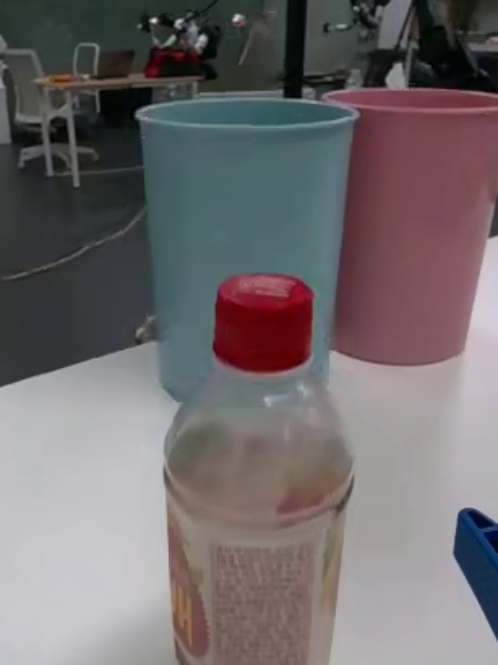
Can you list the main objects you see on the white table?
A bottle, two bins and part of a blue object.
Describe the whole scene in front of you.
A clear plastic bottle with a red cap and a printed label stands on a white table, with a light blue bin and a pink bin behind it. Part of a blue object shows at the right edge. In the background there is a room with a dark floor, a desk with a laptop, and white chairs.
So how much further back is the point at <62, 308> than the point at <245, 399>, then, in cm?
277.8 centimetres.
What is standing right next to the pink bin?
A light blue bin is standing right next to the pink bin.
